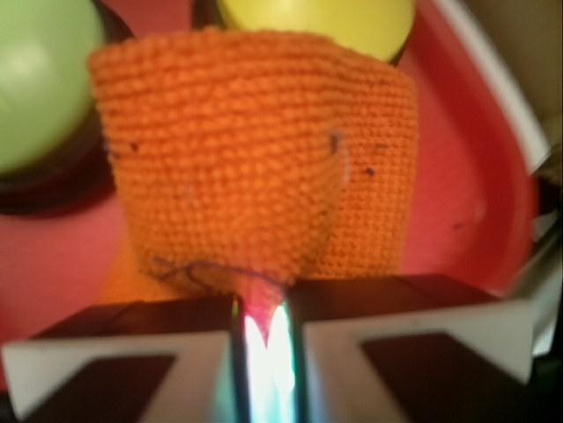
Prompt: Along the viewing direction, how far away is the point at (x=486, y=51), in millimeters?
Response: about 153 millimeters

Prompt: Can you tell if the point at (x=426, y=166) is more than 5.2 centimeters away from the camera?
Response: yes

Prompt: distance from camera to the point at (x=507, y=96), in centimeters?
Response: about 15.2 centimeters

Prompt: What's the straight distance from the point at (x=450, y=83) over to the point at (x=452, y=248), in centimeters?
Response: about 7.3 centimeters

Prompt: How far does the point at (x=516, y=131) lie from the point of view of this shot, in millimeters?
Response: about 121 millimeters

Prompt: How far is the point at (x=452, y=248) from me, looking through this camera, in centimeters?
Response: about 12.4 centimeters

